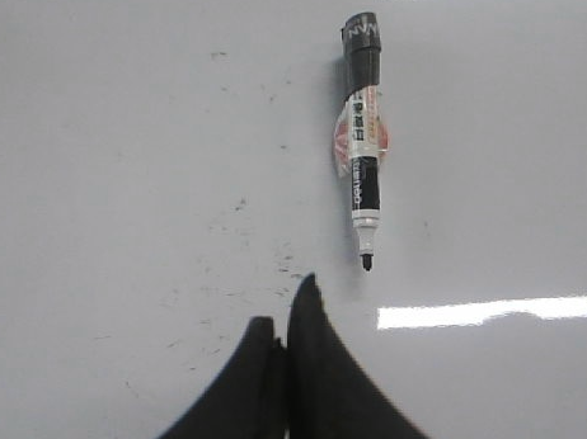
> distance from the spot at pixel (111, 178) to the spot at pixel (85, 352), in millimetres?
Estimated: 99 millimetres.
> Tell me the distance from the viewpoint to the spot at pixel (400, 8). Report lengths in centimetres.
37.1 centimetres from the camera.
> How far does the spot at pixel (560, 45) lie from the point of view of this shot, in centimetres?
35.8 centimetres or so.
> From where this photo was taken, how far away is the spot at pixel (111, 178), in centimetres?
The spot at pixel (111, 178) sits about 36.1 centimetres away.
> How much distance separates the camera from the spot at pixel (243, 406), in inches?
3.4 inches.
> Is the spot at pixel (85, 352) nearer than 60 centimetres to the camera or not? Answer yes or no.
yes
